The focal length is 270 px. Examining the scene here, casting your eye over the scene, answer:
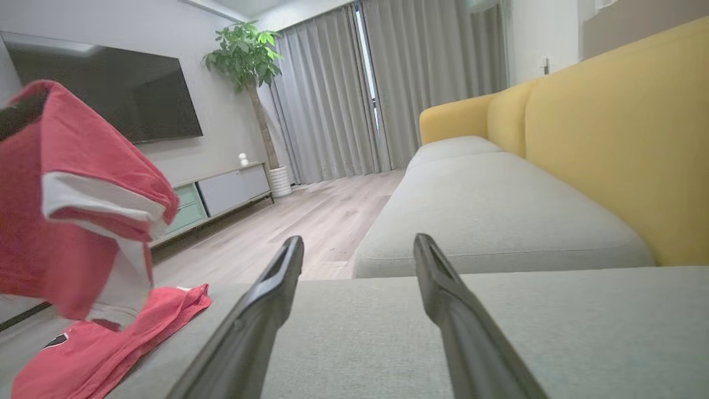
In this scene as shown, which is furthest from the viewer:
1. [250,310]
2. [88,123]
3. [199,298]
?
[199,298]

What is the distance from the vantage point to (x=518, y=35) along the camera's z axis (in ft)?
7.48

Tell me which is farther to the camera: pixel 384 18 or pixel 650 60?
pixel 384 18

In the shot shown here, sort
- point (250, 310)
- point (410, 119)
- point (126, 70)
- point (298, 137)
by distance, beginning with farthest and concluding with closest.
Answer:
point (298, 137)
point (410, 119)
point (126, 70)
point (250, 310)

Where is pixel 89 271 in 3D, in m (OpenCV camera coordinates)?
(-0.209, 0.039, 0.208)

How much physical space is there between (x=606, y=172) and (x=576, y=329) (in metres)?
0.56

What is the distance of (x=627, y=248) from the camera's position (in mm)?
458

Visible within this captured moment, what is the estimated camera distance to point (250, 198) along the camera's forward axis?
2.76 m

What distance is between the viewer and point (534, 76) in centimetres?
202.7

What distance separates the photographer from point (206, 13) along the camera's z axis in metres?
2.88

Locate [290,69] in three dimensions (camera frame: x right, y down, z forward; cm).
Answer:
(-85.2, -201.5, 359.3)

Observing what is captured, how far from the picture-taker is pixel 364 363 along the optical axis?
26.4 cm

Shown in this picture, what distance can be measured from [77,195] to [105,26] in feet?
9.39

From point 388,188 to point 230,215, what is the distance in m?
1.77

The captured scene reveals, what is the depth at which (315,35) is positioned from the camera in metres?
3.37

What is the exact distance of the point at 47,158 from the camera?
0.18m

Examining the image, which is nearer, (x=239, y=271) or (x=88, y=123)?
(x=88, y=123)

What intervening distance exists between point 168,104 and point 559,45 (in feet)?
9.50

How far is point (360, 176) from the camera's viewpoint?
361.7cm

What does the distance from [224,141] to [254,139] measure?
0.48 metres

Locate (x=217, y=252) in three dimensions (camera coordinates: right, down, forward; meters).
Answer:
(-0.958, 0.219, 1.906)

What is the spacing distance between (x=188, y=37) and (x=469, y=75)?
116.62 inches
